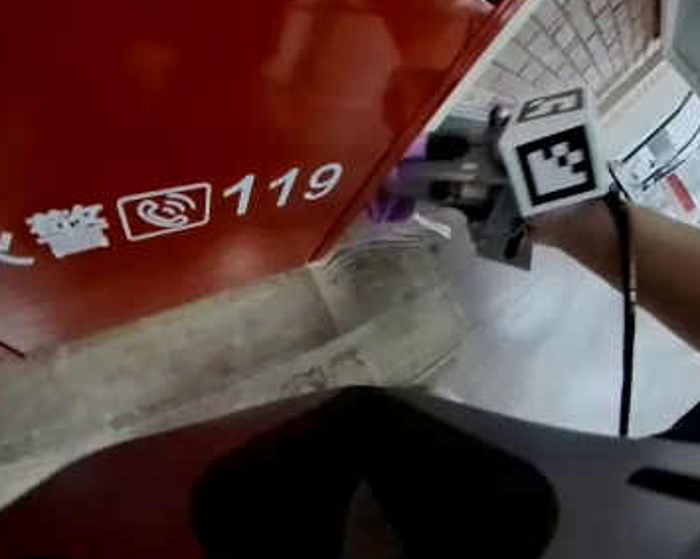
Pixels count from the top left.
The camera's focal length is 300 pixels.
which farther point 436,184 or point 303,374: point 303,374
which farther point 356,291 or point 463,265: point 463,265
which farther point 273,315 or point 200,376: point 273,315
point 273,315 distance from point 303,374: 7.6 centimetres
